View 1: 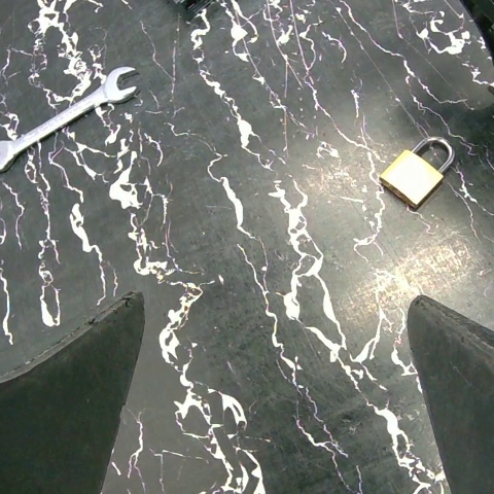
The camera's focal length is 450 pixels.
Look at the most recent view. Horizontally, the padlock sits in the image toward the right.
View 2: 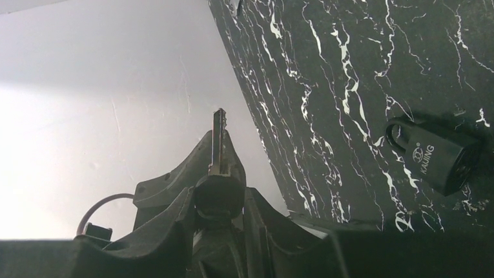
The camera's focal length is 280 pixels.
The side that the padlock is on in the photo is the right.
